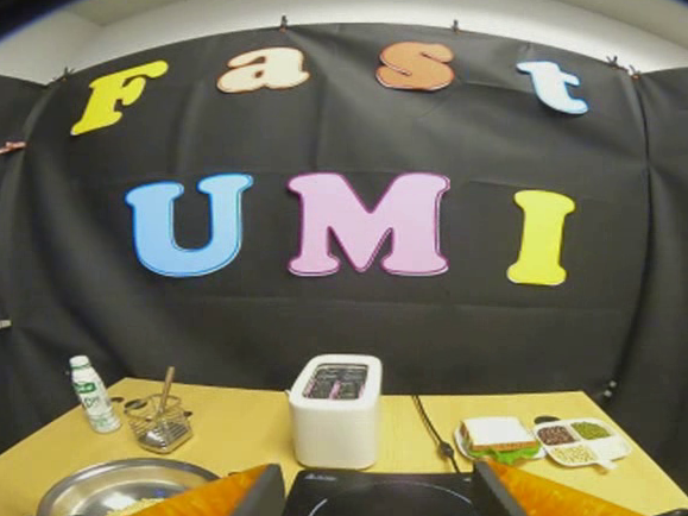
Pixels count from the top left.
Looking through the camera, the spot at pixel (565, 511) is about 6.5 cm away.
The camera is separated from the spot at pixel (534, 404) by 62.7 cm.
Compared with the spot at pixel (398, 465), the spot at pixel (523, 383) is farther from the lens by 31.4 cm.
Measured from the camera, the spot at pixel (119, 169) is 82.1 cm away.
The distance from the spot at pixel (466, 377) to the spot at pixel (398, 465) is 39.2 cm.
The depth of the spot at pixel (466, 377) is 78.1 cm.
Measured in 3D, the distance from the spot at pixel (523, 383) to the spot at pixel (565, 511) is 84.0 cm.
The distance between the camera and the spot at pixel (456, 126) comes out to 74.4 cm.
